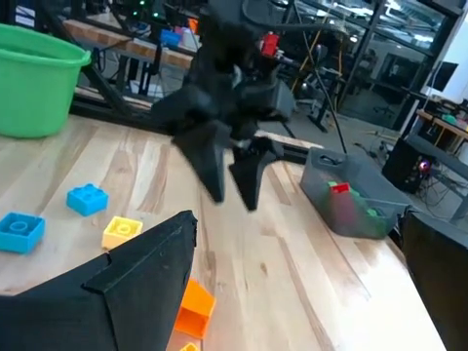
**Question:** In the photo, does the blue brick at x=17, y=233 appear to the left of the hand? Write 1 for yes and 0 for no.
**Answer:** 1

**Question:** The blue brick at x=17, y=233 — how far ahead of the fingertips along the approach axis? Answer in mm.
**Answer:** Around 161mm.

